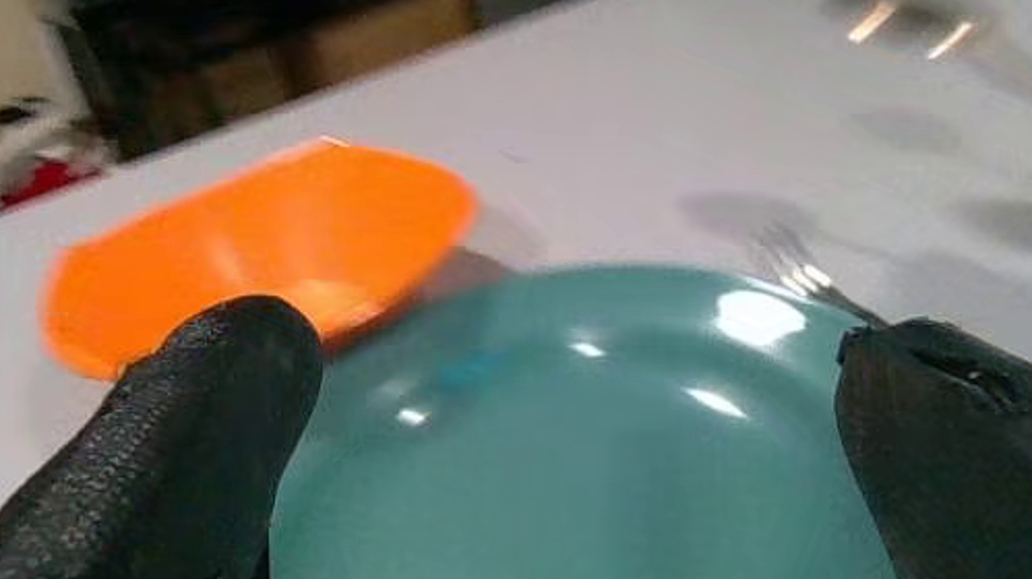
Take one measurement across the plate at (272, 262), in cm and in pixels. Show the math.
True span ~ 17.0 cm
Endpoints: (58, 359), (460, 179)
Span in pixels = sqrt((460 - 58)**2 + (359 - 179)**2) = 440 px
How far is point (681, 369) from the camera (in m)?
0.288
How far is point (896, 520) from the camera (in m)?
0.087
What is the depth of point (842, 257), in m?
0.355
